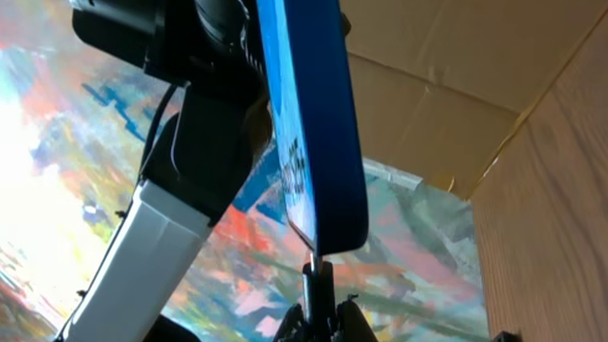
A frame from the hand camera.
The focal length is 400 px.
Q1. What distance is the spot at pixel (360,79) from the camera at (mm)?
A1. Approx. 751 mm.

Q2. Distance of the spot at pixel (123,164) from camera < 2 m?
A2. Yes.

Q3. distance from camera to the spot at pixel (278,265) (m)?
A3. Approx. 1.163 m.

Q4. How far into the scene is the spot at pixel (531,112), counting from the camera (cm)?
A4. Approx. 69.7 cm.

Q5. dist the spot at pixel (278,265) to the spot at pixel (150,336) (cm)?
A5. Approx. 81.7 cm.

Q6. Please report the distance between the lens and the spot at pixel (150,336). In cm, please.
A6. Approx. 35.8 cm.

